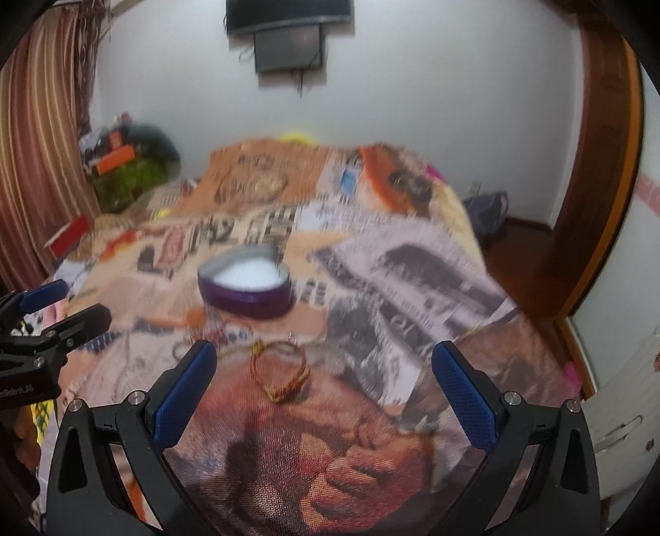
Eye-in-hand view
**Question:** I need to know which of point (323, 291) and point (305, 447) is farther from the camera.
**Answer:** Point (323, 291).

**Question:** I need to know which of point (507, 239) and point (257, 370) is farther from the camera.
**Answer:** Point (507, 239).

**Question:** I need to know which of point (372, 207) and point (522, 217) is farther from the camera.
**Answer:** Point (522, 217).

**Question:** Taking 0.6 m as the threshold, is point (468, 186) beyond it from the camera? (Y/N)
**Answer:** Y.

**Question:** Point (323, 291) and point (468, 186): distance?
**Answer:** About 1.68 m.

